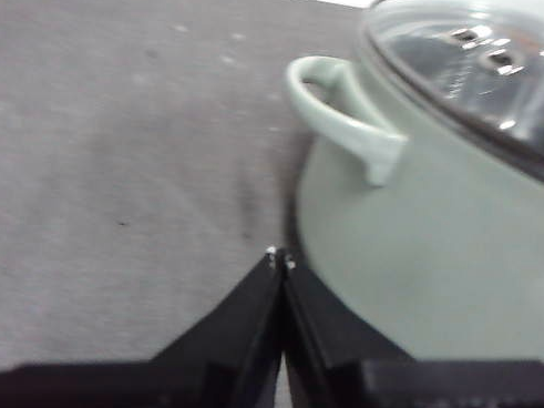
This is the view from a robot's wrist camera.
The distance from the fingertips to the pot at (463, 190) is 80 mm.
